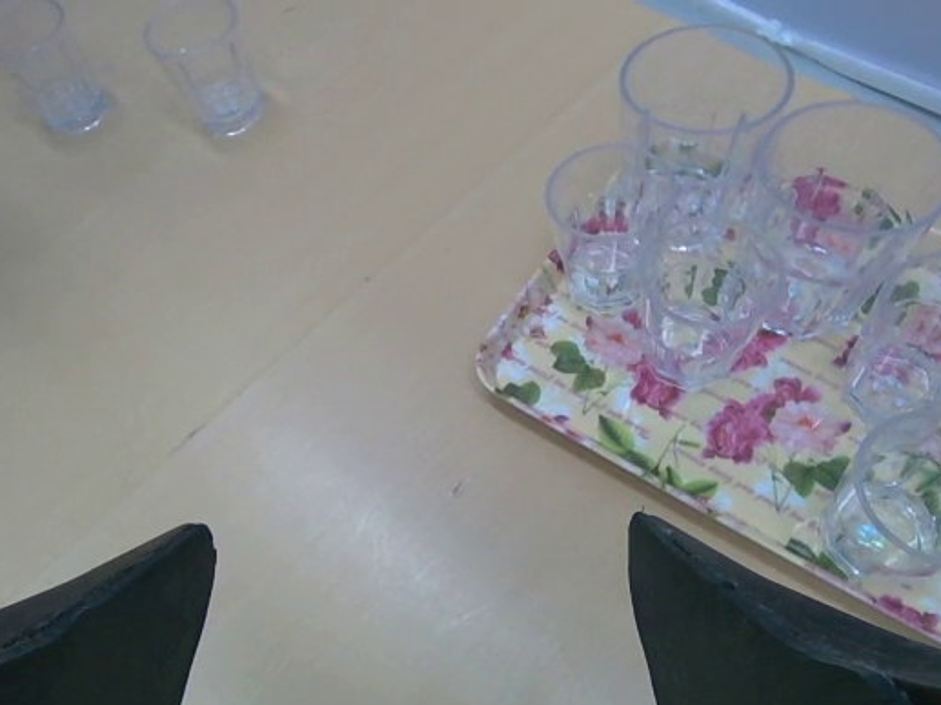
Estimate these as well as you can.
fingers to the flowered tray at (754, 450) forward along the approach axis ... 14.5 cm
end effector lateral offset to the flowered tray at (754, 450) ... right by 16.1 cm
